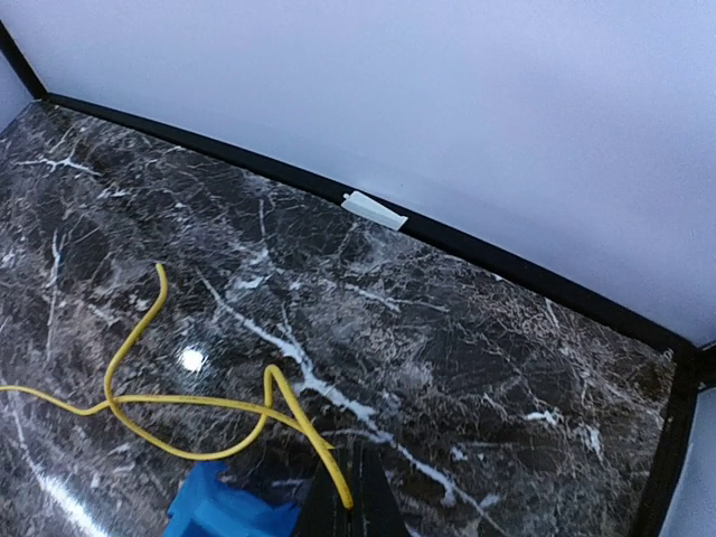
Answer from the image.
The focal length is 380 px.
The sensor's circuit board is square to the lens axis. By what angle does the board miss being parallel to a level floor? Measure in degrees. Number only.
29
